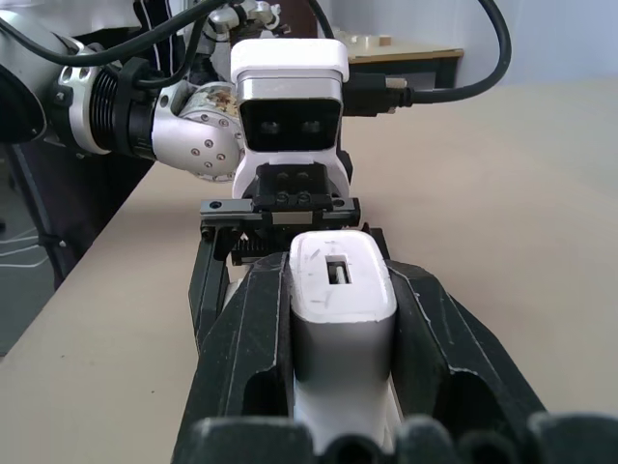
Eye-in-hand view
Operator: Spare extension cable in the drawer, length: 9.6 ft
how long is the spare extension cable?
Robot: 9.6 ft
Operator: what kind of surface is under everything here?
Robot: A plain beige tabletop.
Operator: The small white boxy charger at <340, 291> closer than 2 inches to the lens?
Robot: no
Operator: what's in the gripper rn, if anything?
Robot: It's holding a white boxy object with a USB-style port, which looks like a charger.
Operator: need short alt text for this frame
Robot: Wrist camera view of black gripper jaws around a white boxy charger, with another robot arm behind.
